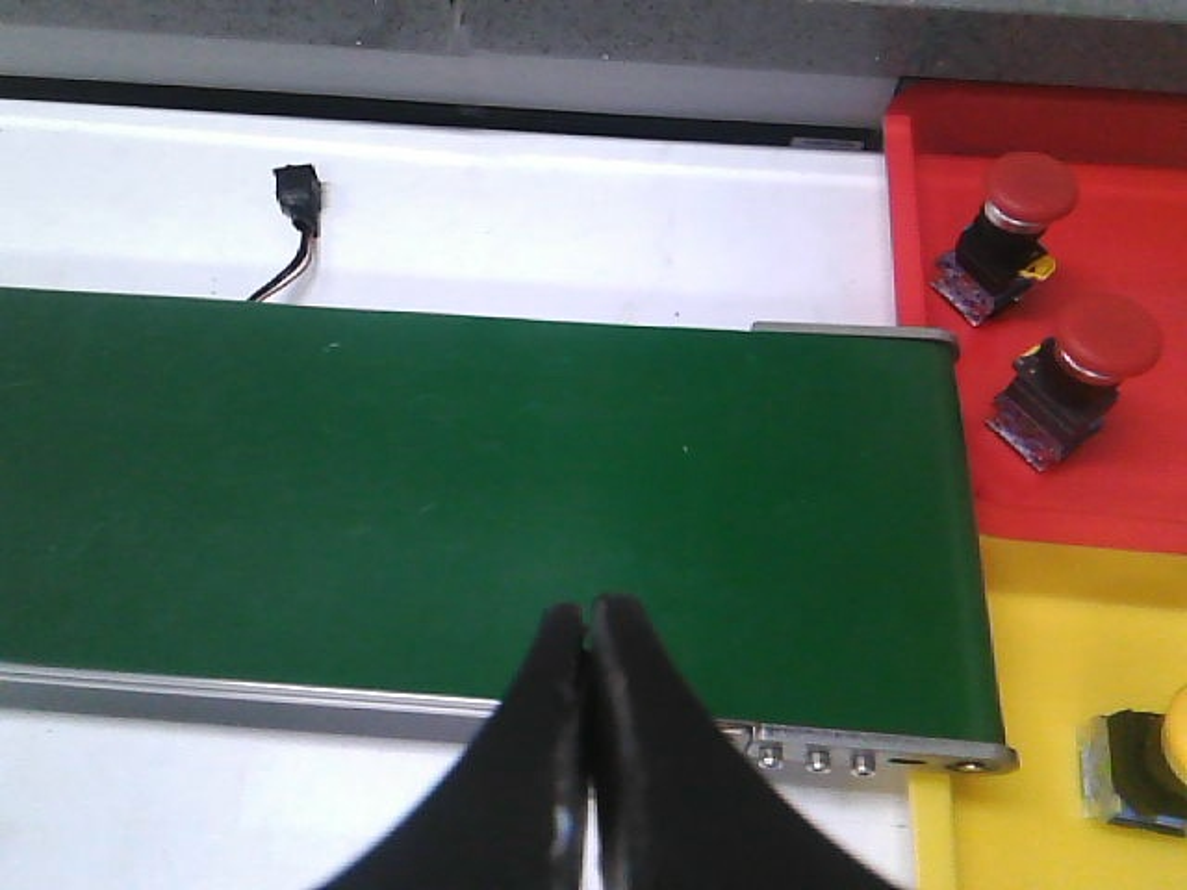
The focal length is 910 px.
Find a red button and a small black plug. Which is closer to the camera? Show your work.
Red button: at (1032, 186), depth ≈ 37.2 cm
Small black plug: at (299, 186), depth ≈ 46.8 cm
Comparison: 37.2 < 46.8
Closer: red button
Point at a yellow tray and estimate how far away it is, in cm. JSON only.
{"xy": [1089, 622], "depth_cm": 35.9}
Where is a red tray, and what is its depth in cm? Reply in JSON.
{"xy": [1119, 492], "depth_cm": 38.5}
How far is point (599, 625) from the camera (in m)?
0.103
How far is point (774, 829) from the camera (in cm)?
6.7
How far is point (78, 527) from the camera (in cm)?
31.6
